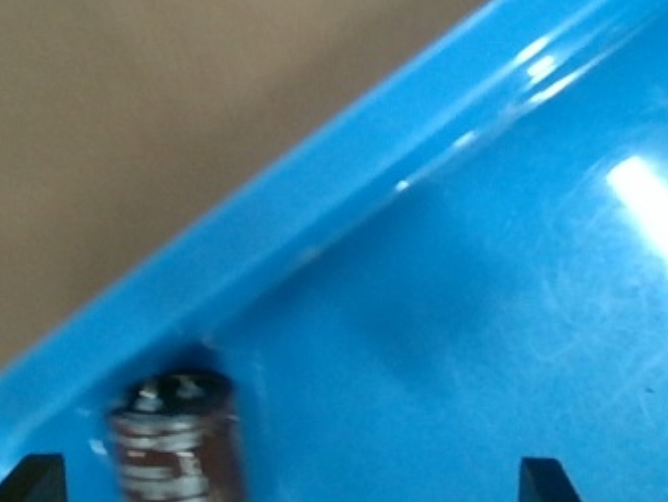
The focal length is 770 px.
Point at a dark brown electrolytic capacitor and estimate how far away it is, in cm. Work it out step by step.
Pixel: (173, 427)
Edge pixels: (123, 496), (243, 477)
Size in the image = sqrt((243 - 123)^2 + (496 - 477)^2) = 121 px
Actual size ≈ 2.5 cm
Distance = focal length * actual size / size in the image = 770 * 2.5 / 121 = 15.9 cm
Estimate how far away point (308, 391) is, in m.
0.186
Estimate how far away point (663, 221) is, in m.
0.172
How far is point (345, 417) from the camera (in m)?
0.187
